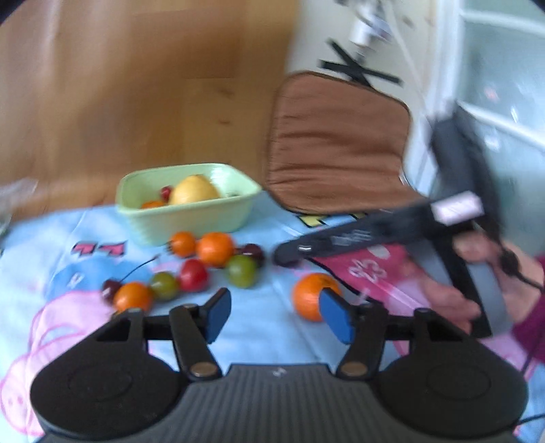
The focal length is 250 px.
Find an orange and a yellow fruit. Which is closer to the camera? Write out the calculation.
Orange: at (305, 294), depth ~ 19.4 cm
Yellow fruit: at (196, 188), depth ~ 28.8 cm
Compare the depths: 19.4 < 28.8
Answer: orange
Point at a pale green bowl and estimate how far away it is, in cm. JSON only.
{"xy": [226, 214], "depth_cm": 28.7}
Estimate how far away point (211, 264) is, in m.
0.239
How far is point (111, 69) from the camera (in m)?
0.265
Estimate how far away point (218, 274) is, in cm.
24.1
